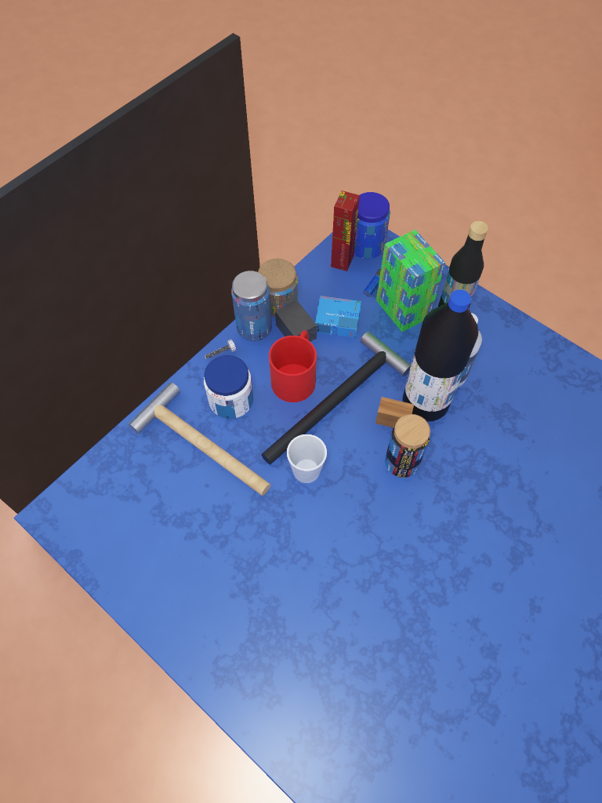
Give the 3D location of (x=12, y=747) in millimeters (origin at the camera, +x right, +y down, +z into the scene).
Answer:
(-689, 828, 1579)

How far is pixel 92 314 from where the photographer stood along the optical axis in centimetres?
151.4

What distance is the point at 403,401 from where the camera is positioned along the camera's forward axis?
1184mm

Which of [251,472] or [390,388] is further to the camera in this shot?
[390,388]

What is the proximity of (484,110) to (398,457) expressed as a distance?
2115 mm

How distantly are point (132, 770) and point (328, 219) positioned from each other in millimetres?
1815

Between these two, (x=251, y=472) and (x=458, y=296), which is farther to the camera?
(x=251, y=472)

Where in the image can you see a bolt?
(222, 350)

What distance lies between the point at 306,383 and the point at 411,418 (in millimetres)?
218

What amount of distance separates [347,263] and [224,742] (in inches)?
45.54

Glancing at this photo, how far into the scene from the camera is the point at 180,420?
46.93 inches

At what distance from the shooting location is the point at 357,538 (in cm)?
111.0

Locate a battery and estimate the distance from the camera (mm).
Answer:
(372,285), 1347 mm

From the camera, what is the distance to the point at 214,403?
3.866ft

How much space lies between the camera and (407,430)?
1.06 metres

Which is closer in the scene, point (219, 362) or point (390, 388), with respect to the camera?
point (219, 362)

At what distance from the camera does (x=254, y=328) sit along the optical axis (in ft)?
4.13

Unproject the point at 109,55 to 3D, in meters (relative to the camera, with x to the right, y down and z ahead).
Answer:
(-0.831, -1.501, 2.864)

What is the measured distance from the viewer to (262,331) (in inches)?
50.27
